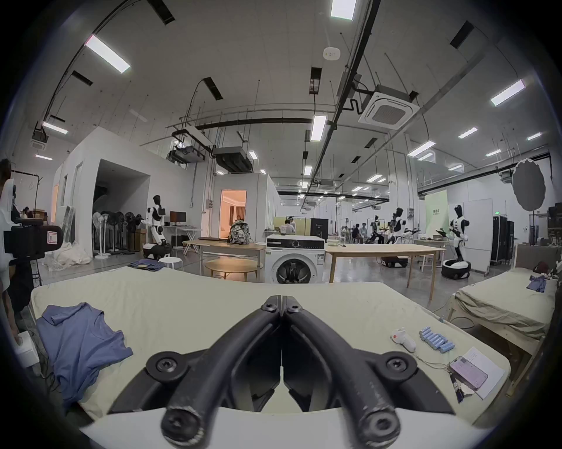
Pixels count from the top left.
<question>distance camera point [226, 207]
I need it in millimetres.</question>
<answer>7210</answer>
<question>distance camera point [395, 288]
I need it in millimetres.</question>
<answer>2254</answer>
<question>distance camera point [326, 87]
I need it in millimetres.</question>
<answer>3962</answer>
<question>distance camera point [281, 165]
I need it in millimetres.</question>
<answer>9751</answer>
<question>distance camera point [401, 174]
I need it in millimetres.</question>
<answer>5528</answer>
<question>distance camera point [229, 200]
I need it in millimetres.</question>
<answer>7213</answer>
